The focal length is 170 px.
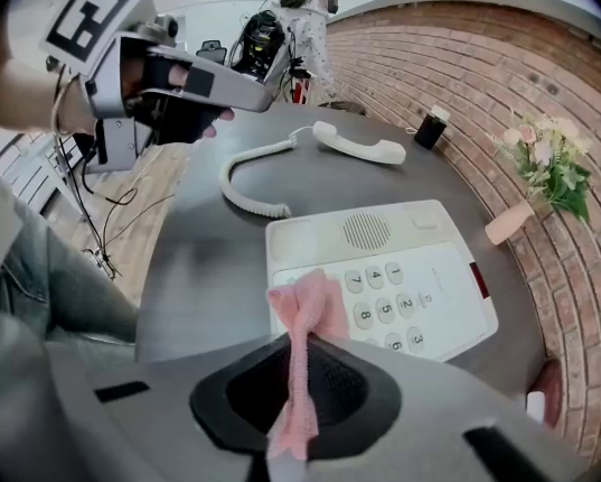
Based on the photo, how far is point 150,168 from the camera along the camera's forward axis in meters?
1.31

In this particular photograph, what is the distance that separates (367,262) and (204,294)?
0.509ft

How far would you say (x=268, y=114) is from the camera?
0.41 m

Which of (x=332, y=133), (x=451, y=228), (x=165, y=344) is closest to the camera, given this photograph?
(x=165, y=344)

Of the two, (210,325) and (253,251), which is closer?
(210,325)

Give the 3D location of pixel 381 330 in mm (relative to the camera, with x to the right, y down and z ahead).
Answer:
(62, 68, 113)

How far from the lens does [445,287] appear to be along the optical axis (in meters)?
0.12

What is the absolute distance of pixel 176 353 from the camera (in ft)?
0.36

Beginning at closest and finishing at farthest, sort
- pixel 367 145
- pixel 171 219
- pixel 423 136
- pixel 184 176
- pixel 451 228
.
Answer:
pixel 451 228, pixel 171 219, pixel 184 176, pixel 367 145, pixel 423 136

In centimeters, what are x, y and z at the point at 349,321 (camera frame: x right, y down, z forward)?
(3.8, 6.1, 11.9)

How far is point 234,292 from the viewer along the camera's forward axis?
0.494 ft

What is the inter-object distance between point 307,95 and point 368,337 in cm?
244.9

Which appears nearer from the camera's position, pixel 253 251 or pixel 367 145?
pixel 253 251

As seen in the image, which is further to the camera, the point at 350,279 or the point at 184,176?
the point at 184,176

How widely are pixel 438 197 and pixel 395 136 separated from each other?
31.9 cm

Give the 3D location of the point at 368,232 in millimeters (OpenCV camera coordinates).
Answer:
(67, -9, 158)

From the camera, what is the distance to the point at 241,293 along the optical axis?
151 mm

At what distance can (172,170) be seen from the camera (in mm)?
1323

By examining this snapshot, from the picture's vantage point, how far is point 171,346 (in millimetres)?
111

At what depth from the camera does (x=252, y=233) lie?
0.19 metres

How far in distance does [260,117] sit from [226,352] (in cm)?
51.2

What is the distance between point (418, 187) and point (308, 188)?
0.850ft

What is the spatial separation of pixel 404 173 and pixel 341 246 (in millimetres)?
323
